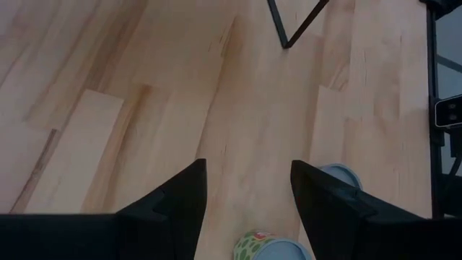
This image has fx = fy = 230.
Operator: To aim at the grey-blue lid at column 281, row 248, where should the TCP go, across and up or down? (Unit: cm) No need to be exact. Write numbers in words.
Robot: Right three centimetres, down eleven centimetres
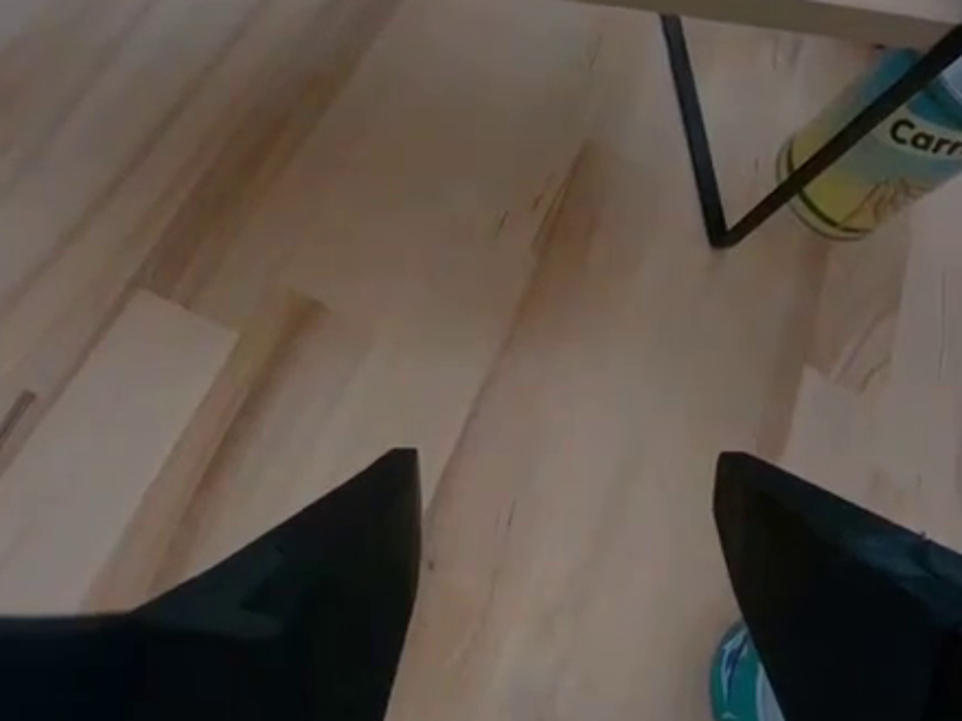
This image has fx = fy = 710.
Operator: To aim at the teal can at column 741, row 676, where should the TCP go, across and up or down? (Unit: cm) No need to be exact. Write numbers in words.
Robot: Right seven centimetres, down fourteen centimetres
